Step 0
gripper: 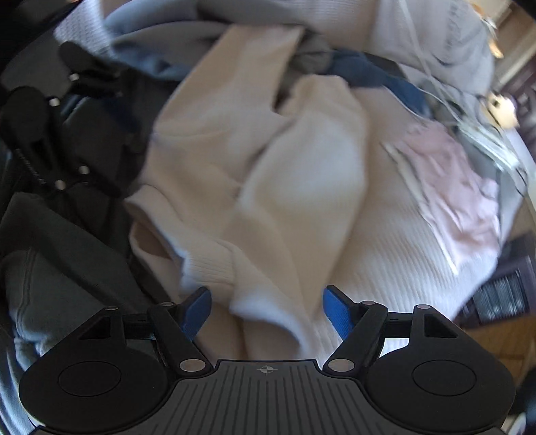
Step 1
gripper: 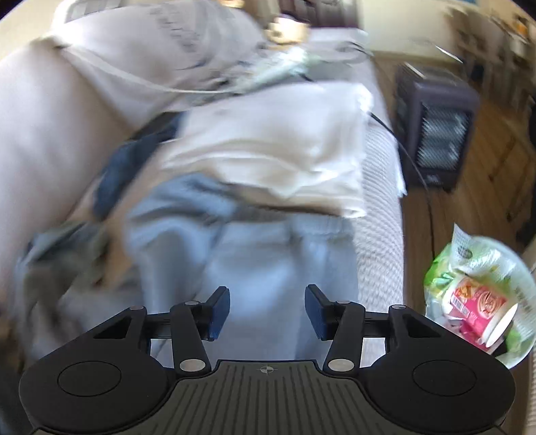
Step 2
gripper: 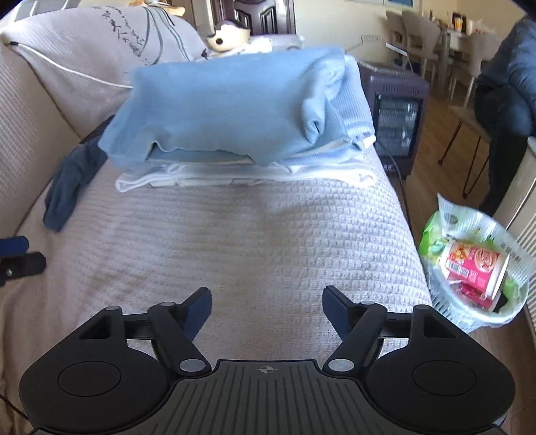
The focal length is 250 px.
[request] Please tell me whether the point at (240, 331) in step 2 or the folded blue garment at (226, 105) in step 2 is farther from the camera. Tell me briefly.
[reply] Looks like the folded blue garment at (226, 105) in step 2.
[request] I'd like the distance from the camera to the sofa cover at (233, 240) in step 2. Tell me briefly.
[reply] Around 9 in.
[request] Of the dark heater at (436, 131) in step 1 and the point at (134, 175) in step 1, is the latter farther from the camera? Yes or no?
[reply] no
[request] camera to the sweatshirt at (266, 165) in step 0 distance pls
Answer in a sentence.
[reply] The depth is 11 in.
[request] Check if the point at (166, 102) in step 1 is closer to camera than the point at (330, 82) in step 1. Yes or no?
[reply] no
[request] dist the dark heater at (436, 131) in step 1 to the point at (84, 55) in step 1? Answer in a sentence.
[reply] That's roughly 42 in.
